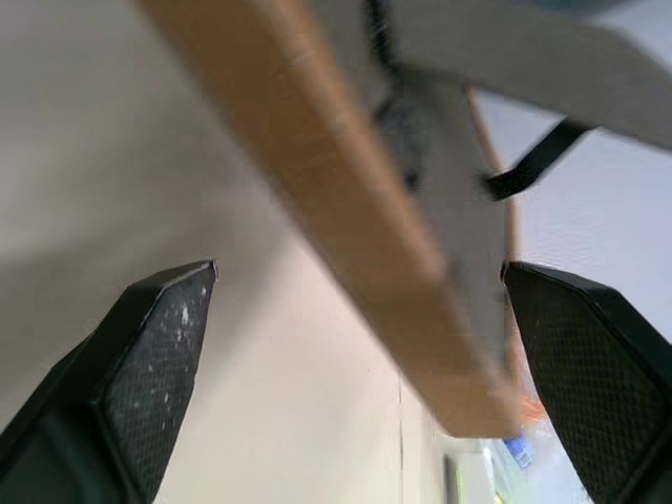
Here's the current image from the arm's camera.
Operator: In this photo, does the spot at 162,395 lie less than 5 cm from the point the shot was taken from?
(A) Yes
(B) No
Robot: (B) No
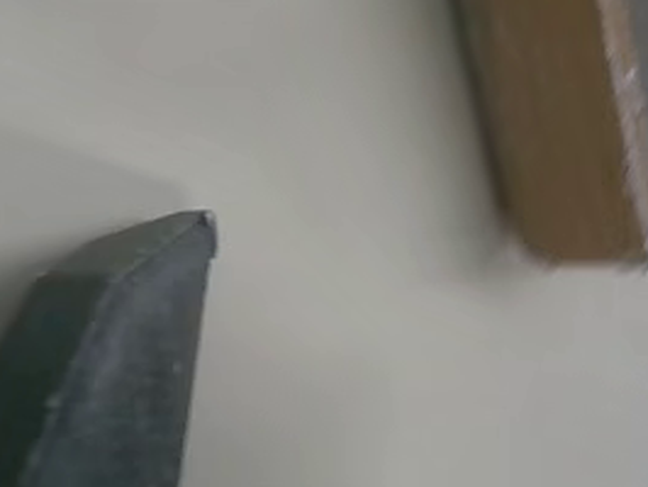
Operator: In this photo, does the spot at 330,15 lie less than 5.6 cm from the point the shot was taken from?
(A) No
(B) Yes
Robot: (A) No
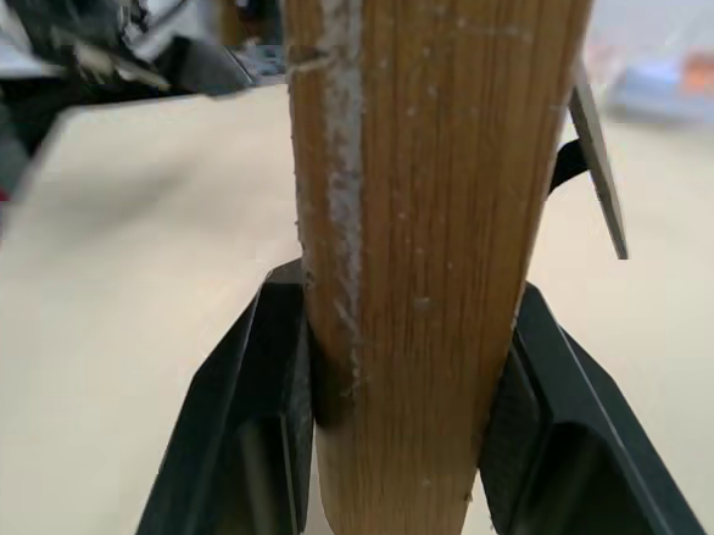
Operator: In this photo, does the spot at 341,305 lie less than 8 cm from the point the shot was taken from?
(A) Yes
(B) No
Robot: (A) Yes
